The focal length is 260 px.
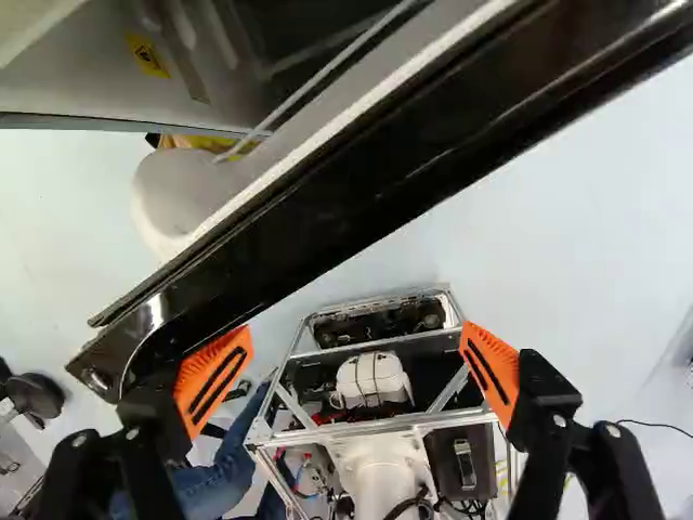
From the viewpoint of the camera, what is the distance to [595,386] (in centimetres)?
113.5

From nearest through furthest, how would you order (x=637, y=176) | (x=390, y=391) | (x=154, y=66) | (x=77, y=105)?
(x=77, y=105) → (x=154, y=66) → (x=390, y=391) → (x=637, y=176)

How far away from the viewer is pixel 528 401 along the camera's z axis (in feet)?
0.364

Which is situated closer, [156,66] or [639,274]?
[156,66]

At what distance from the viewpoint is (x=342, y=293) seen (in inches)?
40.24

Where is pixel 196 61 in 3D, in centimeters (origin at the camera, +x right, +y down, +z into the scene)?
(-15.6, -20.5, 24.9)

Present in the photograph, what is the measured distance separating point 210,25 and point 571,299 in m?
1.261

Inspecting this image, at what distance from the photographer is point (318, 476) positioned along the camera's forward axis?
0.683 m

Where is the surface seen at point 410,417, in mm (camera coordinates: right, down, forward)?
(105, 282, 496)

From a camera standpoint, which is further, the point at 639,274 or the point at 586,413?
the point at 586,413

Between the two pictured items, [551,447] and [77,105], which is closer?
[551,447]

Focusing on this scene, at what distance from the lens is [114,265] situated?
3.466 feet

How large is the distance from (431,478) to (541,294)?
0.784 m

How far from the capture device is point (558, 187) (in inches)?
32.49

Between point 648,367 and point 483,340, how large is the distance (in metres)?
1.561

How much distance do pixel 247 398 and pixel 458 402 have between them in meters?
1.091

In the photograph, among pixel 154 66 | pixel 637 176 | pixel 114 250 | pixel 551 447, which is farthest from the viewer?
pixel 114 250

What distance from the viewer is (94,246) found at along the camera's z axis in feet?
3.368

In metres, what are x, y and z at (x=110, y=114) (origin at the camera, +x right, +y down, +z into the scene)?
(-0.161, -0.103, 0.165)

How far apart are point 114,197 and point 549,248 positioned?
1579mm

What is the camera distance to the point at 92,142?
0.863 metres

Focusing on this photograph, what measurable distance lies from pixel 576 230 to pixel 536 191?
8.23 inches

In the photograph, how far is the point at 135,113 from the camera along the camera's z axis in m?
0.180
